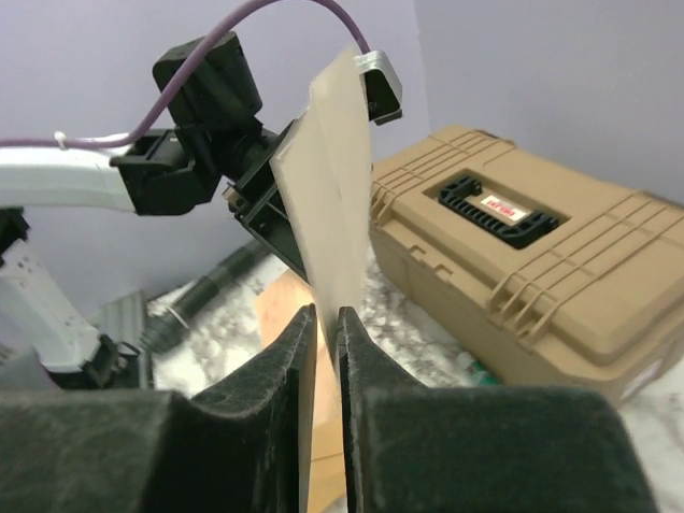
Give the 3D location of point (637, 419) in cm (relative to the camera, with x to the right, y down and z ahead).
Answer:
(2.3, 1.3, 3.2)

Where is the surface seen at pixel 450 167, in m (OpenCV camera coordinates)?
(0.152, -0.126, 0.594)

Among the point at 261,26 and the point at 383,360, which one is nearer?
the point at 383,360

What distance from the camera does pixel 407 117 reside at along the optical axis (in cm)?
96.0

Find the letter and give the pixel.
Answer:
(338, 182)

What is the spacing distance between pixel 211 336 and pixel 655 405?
0.672 m

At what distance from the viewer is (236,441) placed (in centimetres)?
5.4

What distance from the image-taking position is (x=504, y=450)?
0.101 feet

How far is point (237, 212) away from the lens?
302 mm

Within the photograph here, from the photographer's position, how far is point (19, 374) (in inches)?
31.28

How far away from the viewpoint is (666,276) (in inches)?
14.72

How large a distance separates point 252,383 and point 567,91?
673 mm

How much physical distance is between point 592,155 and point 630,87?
11.3 centimetres

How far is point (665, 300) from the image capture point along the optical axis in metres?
0.362

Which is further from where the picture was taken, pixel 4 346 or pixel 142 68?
pixel 4 346

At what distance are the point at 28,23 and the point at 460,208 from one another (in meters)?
0.673

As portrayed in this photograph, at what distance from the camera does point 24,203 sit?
40.2 cm

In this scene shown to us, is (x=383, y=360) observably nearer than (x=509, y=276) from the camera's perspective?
Yes
